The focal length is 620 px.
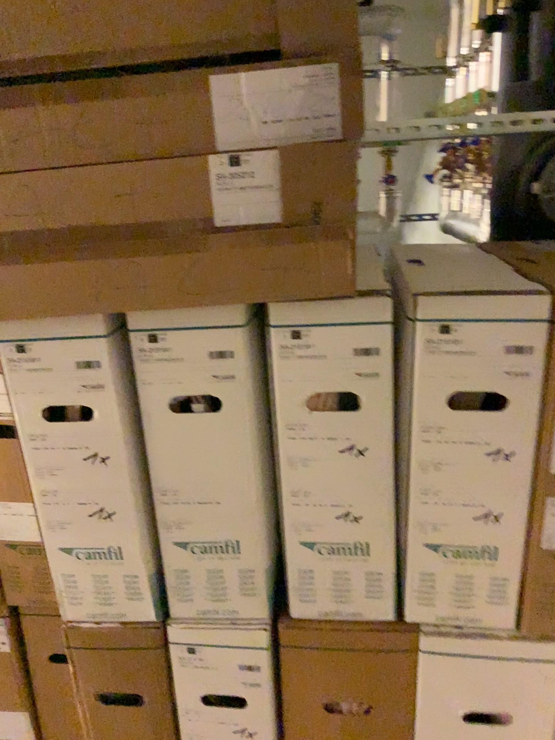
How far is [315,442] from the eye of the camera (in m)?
1.05

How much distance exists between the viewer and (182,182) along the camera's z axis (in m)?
0.87

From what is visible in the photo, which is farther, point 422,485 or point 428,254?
point 428,254

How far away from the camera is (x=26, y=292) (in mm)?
941

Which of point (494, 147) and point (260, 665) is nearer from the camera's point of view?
point (260, 665)

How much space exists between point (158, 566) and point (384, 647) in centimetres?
44

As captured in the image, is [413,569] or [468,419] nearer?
[468,419]

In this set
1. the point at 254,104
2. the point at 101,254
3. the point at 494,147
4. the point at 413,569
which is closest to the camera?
the point at 254,104

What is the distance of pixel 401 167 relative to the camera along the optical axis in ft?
10.6

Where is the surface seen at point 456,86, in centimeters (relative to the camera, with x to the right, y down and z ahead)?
(89, -136, 304)

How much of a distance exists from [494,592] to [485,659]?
0.42ft

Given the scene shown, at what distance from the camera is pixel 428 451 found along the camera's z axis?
40.5 inches

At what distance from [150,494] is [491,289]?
2.27 feet

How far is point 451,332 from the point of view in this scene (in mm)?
971

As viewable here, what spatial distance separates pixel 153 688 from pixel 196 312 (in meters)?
0.78

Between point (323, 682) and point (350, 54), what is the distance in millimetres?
1082

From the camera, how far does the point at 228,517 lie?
111 cm

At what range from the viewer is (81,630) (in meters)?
1.19

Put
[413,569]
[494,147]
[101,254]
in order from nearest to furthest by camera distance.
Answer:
[101,254]
[413,569]
[494,147]

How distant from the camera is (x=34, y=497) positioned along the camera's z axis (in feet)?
3.73

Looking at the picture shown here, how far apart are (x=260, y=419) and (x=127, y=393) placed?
0.76ft

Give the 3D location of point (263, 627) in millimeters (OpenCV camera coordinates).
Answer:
(-25, 501, 1161)

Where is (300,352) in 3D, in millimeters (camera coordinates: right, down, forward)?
(40, -15, 1001)
